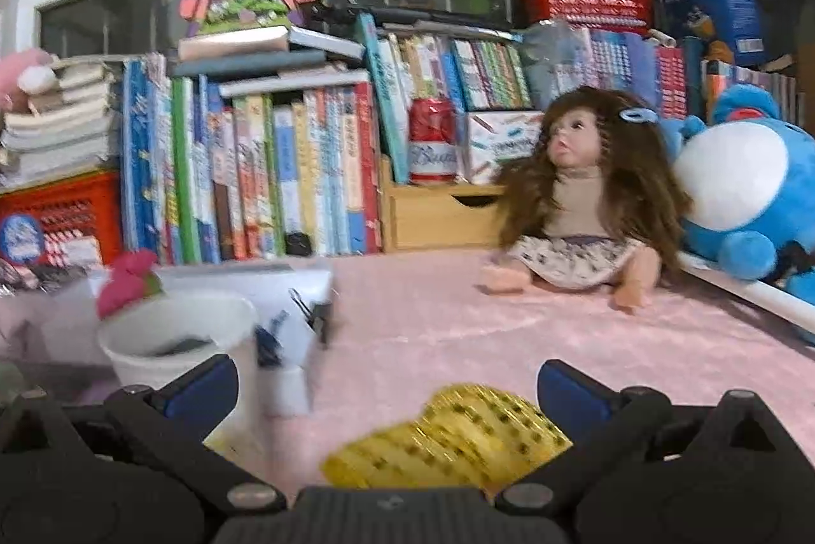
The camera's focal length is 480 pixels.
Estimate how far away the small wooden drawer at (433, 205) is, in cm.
63.6
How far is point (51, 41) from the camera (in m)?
0.744
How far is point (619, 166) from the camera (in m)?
0.440
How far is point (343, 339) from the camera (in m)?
0.378
